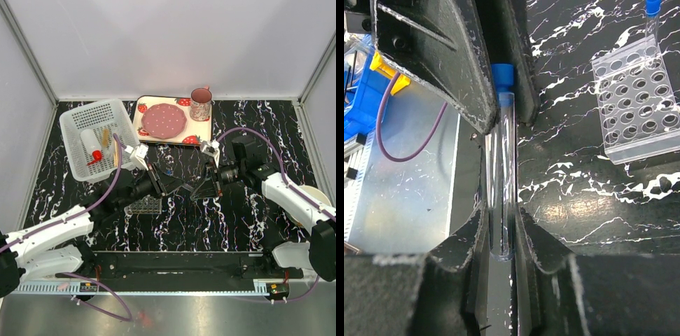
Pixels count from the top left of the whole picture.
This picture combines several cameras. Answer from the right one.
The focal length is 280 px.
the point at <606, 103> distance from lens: 32.2 centimetres
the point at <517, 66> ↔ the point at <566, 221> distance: 24.7 centimetres
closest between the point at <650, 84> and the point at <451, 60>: The point at <451, 60>
